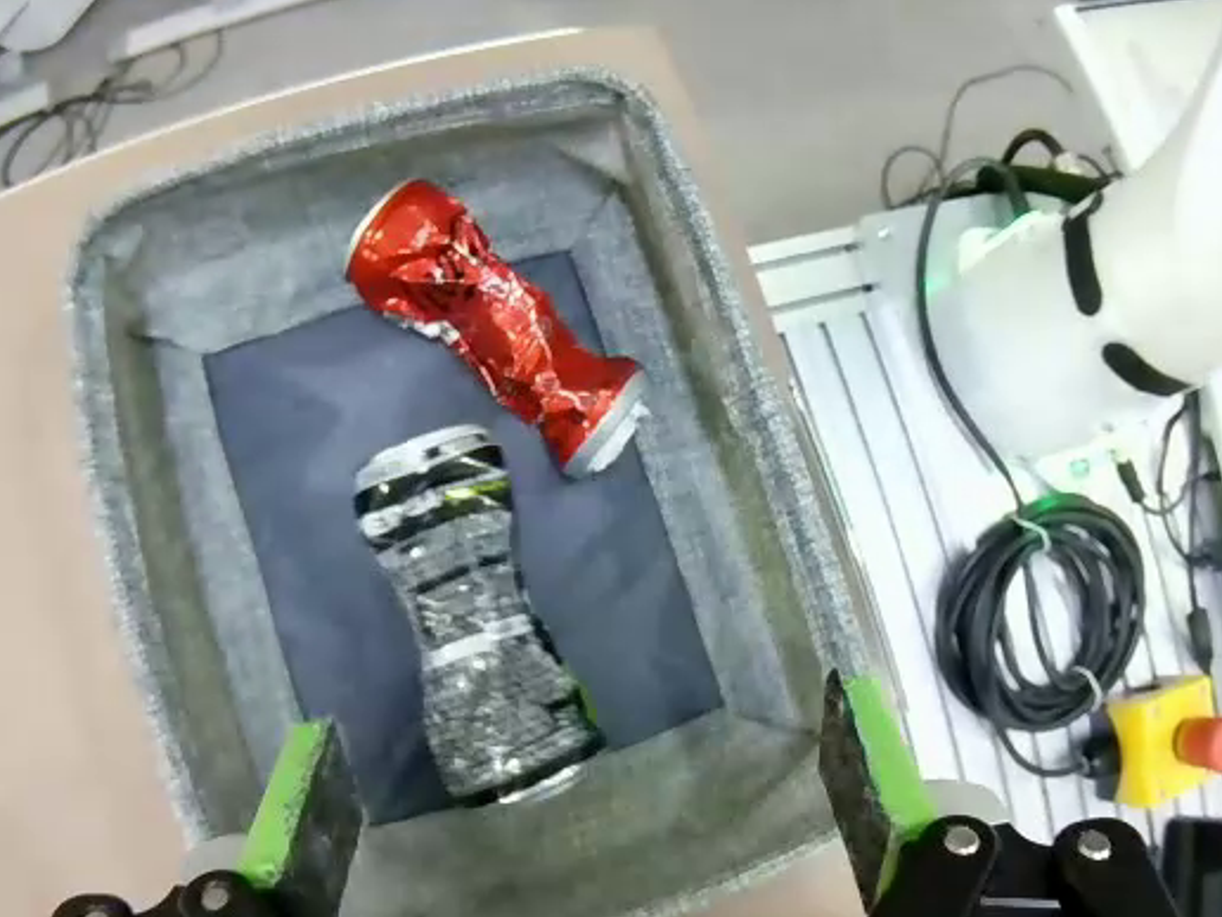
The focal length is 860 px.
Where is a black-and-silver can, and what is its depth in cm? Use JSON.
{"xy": [470, 612], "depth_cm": 29.0}
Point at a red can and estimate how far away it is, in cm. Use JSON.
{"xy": [491, 321], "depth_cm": 30.6}
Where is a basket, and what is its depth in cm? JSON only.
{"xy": [119, 529], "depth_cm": 25.3}
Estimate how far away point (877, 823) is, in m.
0.105
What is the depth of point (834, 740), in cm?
12.9
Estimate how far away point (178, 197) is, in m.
0.279
